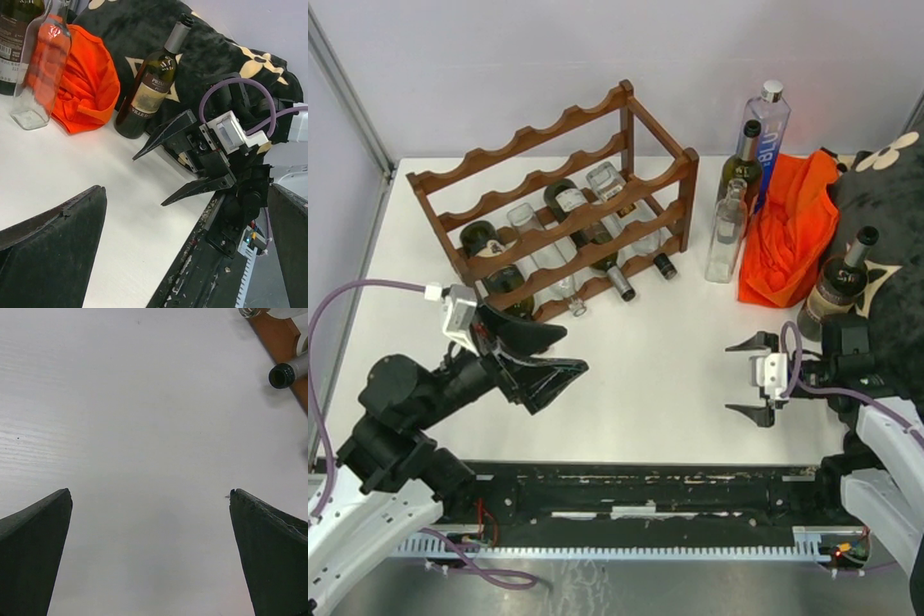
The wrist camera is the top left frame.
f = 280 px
Operator: In this picture, how far from the camera is the cream label at x=153, y=83?
(A) 564 mm
(B) 2670 mm
(C) 1227 mm
Robot: (A) 564 mm
Operator: Tell me the distance between the surface at x=273, y=26 and the surface at x=137, y=21.
(A) 357 mm
(B) 740 mm
Robot: (A) 357 mm
Operator: Distance of the surface at x=15, y=155 from camera < 800 mm?
(A) No
(B) Yes
Robot: (B) Yes
Operator: Can you tell how far the surface at x=85, y=62 is from the camera?
(A) 1001 mm
(B) 640 mm
Robot: (B) 640 mm
Operator: Please compute the straight-line distance between the cream label at x=153, y=83 and the surface at x=4, y=207.
(A) 335 mm
(B) 713 mm
(C) 158 mm
Robot: (A) 335 mm
Operator: From the camera, how far is the surface at x=44, y=294?
(A) 51 mm
(B) 29 mm
(C) 88 mm
(D) 154 mm
Robot: (C) 88 mm
Operator: does the surface at x=137, y=21 sit further than 400 mm away from the lens
(A) No
(B) Yes
Robot: (B) Yes
Operator: Depth of the surface at x=4, y=207 from the viewer?
(A) 293 mm
(B) 428 mm
Robot: (B) 428 mm
